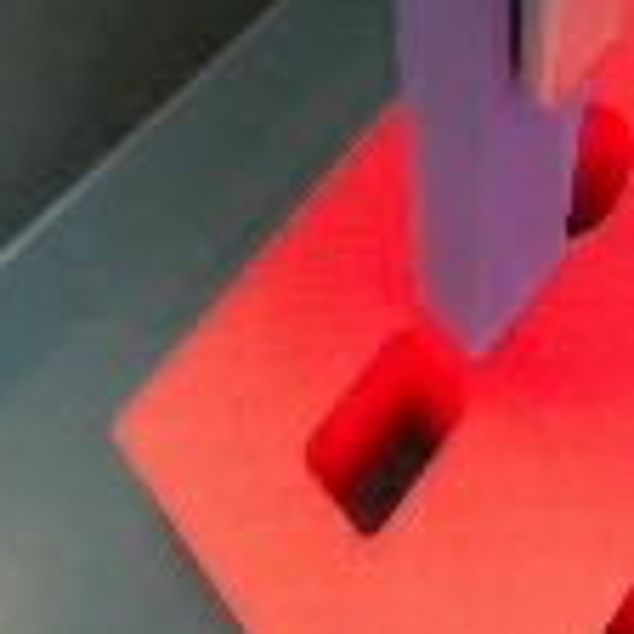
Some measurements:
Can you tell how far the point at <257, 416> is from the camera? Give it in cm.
I'd estimate 22.1cm.
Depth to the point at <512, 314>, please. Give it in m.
About 0.199m.
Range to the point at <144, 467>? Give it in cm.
About 22.0cm from the camera.
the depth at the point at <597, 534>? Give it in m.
Somewhere near 0.202m.
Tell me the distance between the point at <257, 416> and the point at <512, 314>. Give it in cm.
The distance is about 6.5cm.
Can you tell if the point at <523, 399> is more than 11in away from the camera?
no
